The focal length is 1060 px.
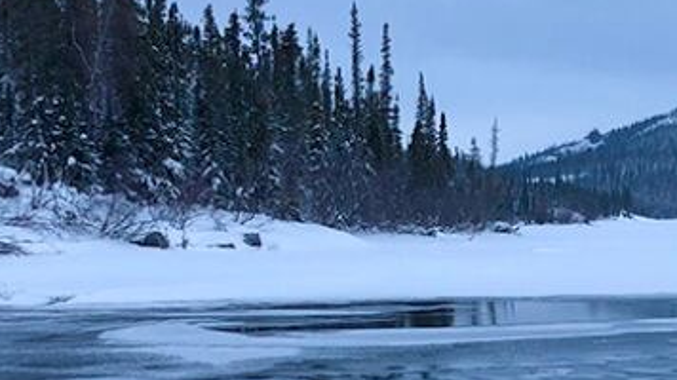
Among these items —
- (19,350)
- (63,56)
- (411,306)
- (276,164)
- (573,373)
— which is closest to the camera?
(573,373)

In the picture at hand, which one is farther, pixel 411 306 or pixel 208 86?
pixel 208 86

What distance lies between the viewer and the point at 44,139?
47532 millimetres

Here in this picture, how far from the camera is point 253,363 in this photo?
1475 centimetres

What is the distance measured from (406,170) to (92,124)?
1212 inches

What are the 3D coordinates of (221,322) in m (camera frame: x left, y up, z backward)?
(2.19, -2.50, -20.42)

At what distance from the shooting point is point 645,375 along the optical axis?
13.4 m

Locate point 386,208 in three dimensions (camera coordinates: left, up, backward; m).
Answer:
(-3.08, -1.13, -66.70)

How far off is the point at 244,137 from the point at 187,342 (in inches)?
1728

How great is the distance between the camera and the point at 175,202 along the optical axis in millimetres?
44220

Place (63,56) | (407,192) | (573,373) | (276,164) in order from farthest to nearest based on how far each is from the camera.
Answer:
(407,192) → (276,164) → (63,56) → (573,373)

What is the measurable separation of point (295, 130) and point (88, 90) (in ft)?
55.8

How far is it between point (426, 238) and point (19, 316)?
4441 centimetres

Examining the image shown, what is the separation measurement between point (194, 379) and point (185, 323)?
6.54 m

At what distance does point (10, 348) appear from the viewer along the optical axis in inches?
661

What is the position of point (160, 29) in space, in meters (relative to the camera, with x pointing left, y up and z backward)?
(9.78, 8.92, -60.01)

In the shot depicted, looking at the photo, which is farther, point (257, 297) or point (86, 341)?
point (257, 297)

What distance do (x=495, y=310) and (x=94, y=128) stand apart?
32.2 metres

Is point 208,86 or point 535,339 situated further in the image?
point 208,86

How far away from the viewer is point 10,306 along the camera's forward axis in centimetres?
2372

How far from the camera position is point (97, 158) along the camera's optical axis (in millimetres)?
48989

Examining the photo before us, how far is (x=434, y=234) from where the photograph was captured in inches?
2699

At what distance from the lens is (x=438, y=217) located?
75.1 meters
